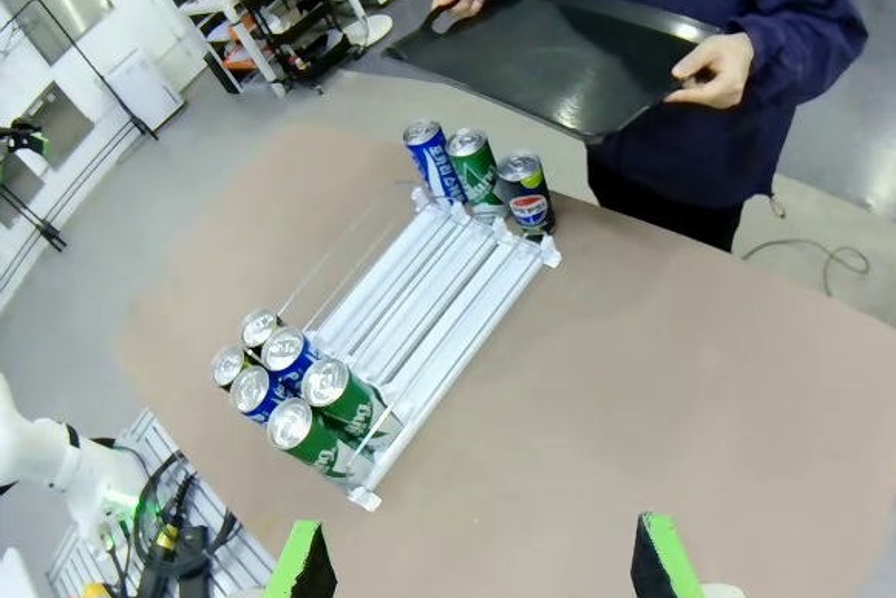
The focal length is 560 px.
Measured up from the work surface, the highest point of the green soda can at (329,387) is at 14.4 centimetres.
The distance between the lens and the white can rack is 72.0 centimetres.
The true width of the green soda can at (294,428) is 4.5 centimetres.
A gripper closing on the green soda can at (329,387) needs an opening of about 4.9 centimetres.
